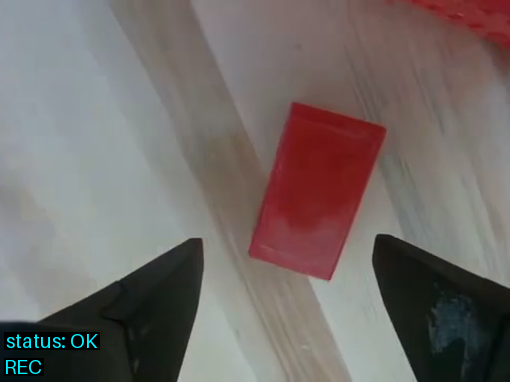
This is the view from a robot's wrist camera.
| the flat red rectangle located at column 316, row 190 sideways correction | 1cm right |
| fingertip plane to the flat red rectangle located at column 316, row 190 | 2cm |
